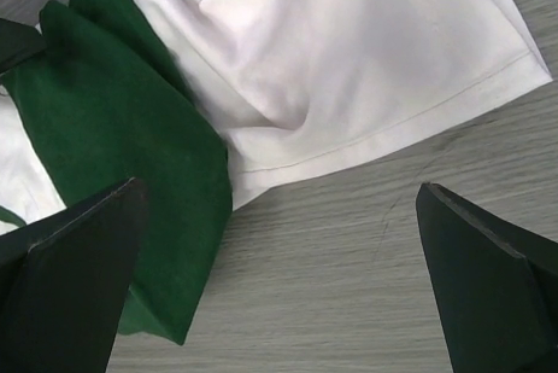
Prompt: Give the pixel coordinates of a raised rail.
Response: Can't see any raised rail.

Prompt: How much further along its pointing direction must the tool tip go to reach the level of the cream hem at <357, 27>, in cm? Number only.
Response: 10.0

